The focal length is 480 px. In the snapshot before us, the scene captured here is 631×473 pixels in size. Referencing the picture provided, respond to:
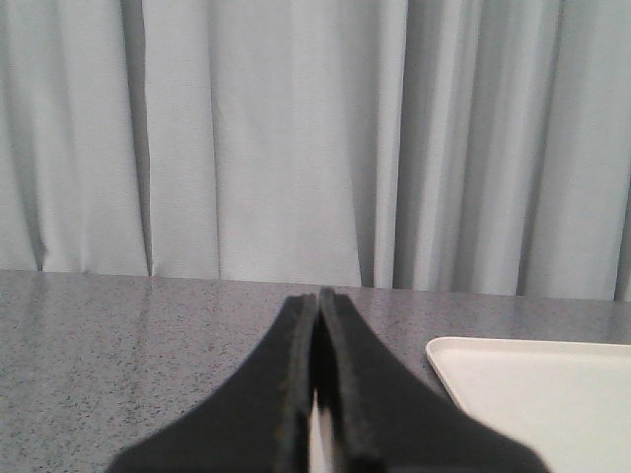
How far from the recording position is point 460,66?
0.637 m

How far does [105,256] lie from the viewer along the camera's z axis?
2.064ft

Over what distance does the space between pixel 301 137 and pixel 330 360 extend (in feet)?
1.771

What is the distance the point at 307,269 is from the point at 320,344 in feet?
1.773

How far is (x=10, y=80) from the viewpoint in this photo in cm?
60.1

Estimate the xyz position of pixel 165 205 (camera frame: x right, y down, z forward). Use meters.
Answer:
(-0.192, -0.012, 0.614)

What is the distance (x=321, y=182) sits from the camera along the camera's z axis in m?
0.628

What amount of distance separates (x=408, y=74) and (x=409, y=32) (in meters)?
0.054

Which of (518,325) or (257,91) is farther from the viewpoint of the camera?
(257,91)

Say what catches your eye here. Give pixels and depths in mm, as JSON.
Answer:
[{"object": "plate", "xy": [538, 389], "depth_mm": 392}]

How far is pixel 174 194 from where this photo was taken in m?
0.613

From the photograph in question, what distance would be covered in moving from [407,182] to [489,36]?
0.721ft

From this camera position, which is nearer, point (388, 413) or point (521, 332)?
point (388, 413)

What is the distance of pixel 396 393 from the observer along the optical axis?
0.073 m

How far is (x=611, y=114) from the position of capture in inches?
25.14

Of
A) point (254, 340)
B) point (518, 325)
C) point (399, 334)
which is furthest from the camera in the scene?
point (518, 325)

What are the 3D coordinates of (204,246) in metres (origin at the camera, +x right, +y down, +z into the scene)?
(-0.147, 0.042, 0.634)

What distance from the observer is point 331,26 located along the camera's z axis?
598 millimetres
